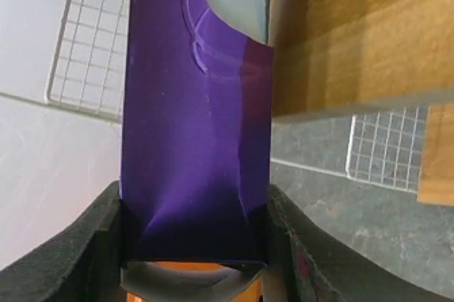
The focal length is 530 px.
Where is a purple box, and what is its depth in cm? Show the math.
Location: (198, 77)
Opposite edges: (127, 64), (269, 68)
Apparent span = √((269 - 127)² + (68 - 64)²) = 142 px
Real span ≈ 3.5 cm
Distance from the camera = focal length × real span / apparent span = 530 × 3.5 / 142 = 13.1 cm
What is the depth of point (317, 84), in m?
0.141
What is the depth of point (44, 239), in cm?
80.7
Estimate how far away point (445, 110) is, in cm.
42.2
